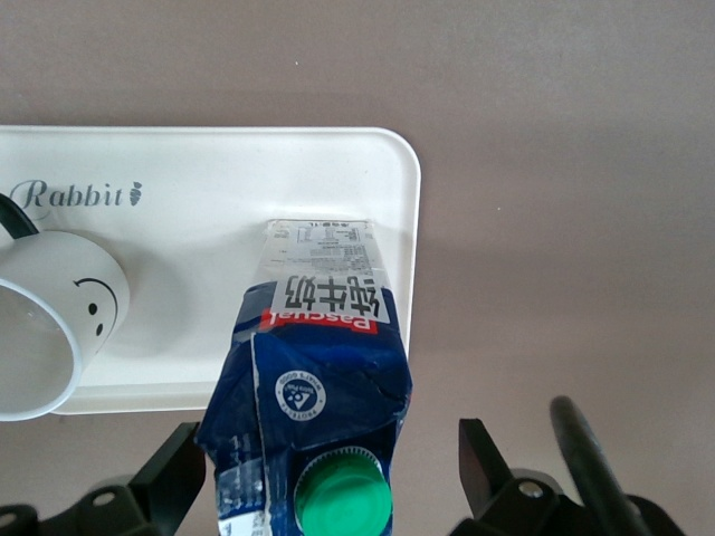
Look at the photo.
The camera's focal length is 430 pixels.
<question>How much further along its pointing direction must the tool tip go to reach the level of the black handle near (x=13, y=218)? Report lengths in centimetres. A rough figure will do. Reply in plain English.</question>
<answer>In the pointing direction, the distance still to close between the jaws and the black handle near (x=13, y=218) is 12 centimeters.</answer>
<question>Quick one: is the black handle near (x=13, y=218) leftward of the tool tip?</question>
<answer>Yes</answer>
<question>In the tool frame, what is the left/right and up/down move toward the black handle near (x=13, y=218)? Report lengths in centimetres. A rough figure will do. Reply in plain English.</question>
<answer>In the tool frame, pointing the fingers straight at the black handle near (x=13, y=218) calls for a shift of 21 centimeters left and 8 centimeters up.</answer>
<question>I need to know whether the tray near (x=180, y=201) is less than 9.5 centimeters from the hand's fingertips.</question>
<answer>No</answer>
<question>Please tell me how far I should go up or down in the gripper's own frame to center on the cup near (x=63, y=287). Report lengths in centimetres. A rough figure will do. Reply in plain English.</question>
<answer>To line the gripper up with the cup near (x=63, y=287) in its own frame, it must move 4 centimeters up.</answer>
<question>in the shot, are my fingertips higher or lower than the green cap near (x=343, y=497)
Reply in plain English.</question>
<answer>In the shot, the fingertips appear higher than the green cap near (x=343, y=497).</answer>
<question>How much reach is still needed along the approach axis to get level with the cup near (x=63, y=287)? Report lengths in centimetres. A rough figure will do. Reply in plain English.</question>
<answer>Projected onto the approach axis, the distance from the fingertips to the cup near (x=63, y=287) comes to 8 centimeters.</answer>
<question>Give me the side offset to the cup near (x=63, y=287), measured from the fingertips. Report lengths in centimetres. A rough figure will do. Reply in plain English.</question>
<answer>To line the gripper up with the cup near (x=63, y=287), it needs to move 16 centimeters left.</answer>
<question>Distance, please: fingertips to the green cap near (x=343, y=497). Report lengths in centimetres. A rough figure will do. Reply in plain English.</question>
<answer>The straight-line distance between the gripper tips and the green cap near (x=343, y=497) is 4 centimeters.</answer>
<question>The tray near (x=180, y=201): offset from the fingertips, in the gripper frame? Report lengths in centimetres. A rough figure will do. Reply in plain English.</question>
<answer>Measured from the fingertips in the end effector's frame, the tray near (x=180, y=201) lies 11 centimeters left, 9 centimeters up and 14 centimeters forward.</answer>
